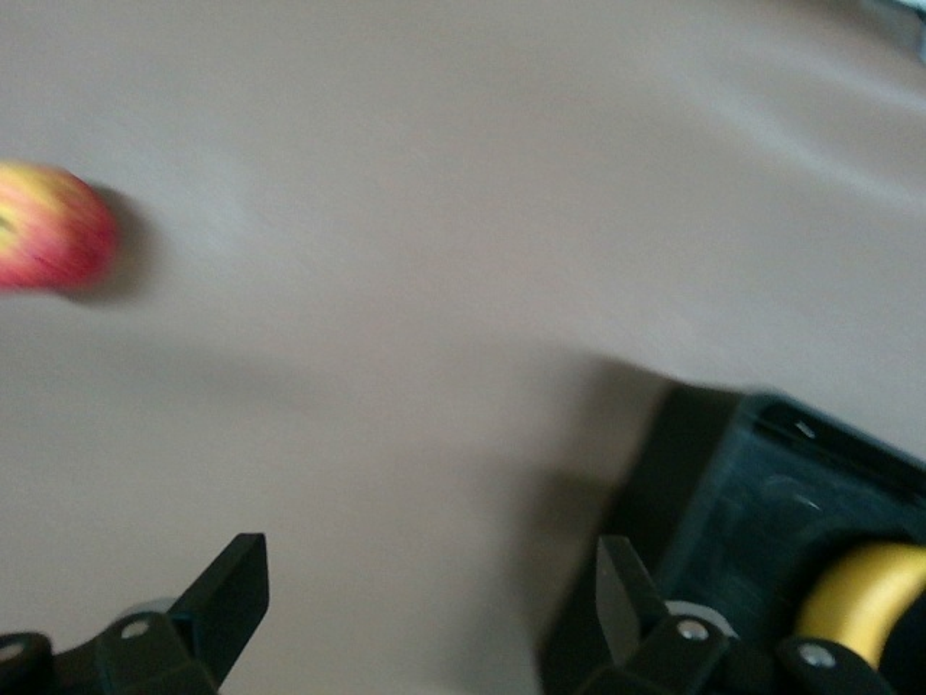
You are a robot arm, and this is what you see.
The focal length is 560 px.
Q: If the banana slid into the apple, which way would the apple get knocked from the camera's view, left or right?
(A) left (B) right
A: (A) left
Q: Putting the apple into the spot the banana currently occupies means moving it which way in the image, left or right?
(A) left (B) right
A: (B) right
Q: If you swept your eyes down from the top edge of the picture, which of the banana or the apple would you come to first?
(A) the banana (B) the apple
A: (B) the apple
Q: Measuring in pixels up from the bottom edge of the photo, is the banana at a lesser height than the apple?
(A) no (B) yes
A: (B) yes
